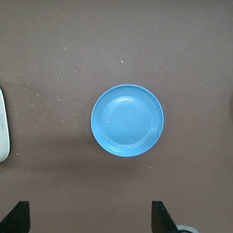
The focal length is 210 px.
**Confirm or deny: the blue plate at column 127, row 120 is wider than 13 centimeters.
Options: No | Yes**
Yes

